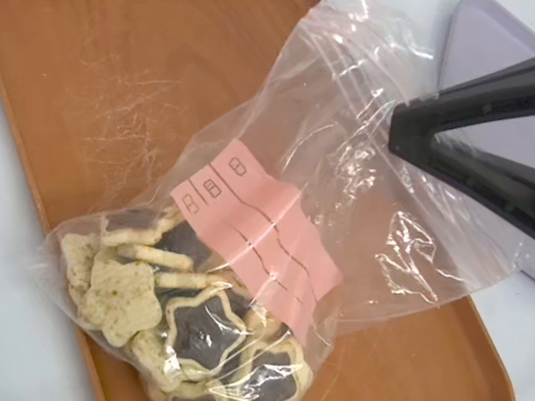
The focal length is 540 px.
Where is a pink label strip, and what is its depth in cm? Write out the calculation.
Position in the image: (243, 213)
Edge pixels: (206, 165), (323, 296)
Span in the image = √((323 − 206)² + (296 − 165)²) = 176 px
Physical span ≈ 6.4 cm
Depth = focal length × physical span ÷ span in the image = 540 × 6.4 ÷ 176 = 19.6 cm
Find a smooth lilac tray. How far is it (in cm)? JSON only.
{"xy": [493, 40], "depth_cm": 43.3}
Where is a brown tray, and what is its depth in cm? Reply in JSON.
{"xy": [132, 43], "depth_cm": 28.5}
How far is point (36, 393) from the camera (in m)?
0.210
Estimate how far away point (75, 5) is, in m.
0.278
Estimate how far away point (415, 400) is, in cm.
28.1
